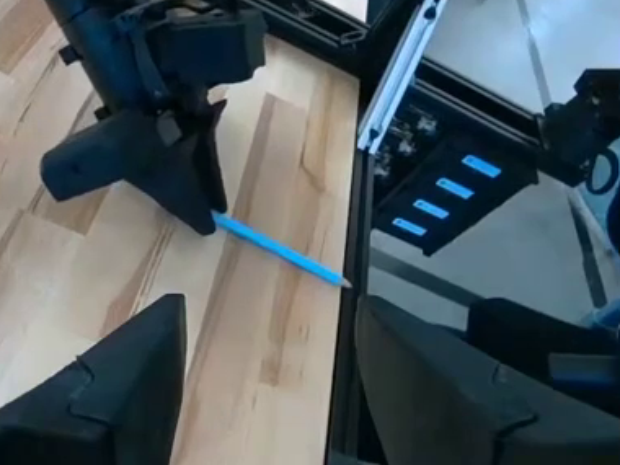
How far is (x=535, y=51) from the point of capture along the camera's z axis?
304.4 centimetres

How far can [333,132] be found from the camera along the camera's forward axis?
0.494m

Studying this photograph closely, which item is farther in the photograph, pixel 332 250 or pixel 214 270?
pixel 332 250

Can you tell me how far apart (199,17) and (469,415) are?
28.5cm

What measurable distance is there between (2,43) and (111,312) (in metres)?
0.229

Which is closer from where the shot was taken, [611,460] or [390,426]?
[611,460]

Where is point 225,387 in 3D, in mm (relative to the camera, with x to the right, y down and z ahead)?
(-51, 92, 311)

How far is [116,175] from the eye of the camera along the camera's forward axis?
0.263 meters

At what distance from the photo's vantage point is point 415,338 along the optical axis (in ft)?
0.286

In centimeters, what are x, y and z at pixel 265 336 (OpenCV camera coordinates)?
(-3.0, 6.8, 34.3)

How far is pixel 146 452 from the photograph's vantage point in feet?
0.239

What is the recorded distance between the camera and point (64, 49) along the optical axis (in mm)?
304

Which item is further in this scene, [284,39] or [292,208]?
[284,39]

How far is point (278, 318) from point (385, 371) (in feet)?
0.878

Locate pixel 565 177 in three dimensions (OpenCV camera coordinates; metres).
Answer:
(0.283, -0.063, 0.641)

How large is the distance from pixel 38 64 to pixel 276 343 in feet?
0.884

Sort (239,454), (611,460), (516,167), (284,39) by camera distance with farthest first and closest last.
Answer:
1. (516,167)
2. (284,39)
3. (239,454)
4. (611,460)

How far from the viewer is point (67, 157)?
25.9 centimetres

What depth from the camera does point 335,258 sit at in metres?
0.411

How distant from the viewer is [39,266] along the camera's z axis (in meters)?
0.291

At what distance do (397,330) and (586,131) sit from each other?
594 millimetres

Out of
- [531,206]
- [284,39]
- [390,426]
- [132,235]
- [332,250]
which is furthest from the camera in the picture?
[531,206]

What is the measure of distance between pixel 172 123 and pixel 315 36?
10.84 inches
